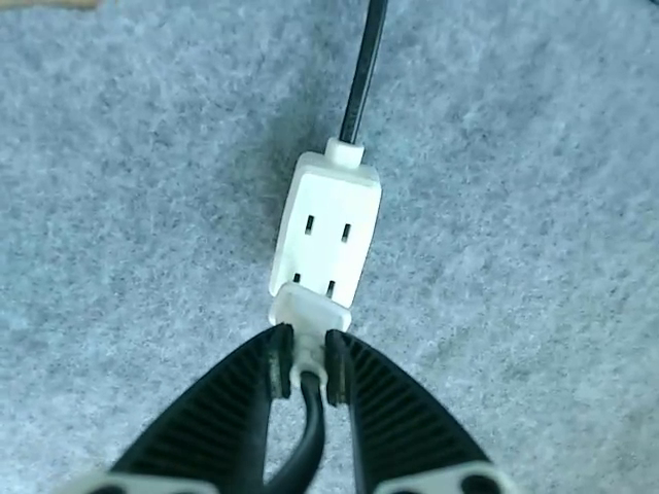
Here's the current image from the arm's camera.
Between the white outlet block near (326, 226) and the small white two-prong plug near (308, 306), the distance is 2.5 centimeters.
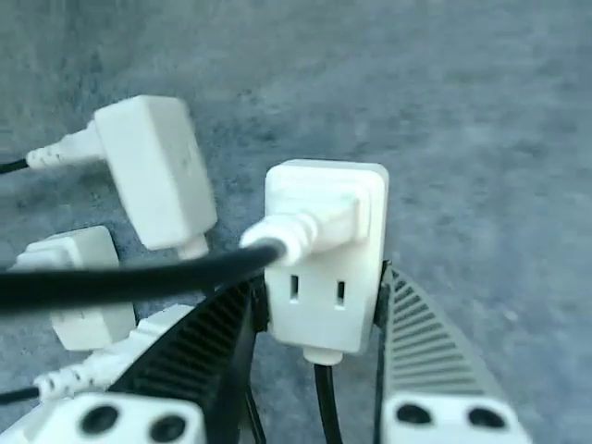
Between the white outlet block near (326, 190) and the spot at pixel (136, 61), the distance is 10.2 centimeters.
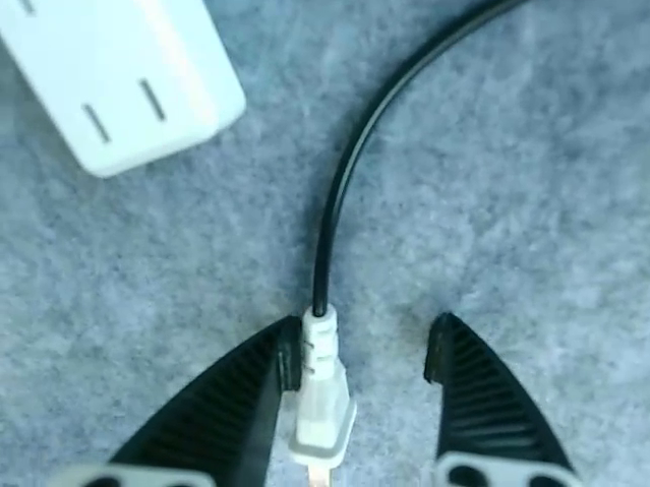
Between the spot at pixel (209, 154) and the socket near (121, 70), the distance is 2.5 centimeters.
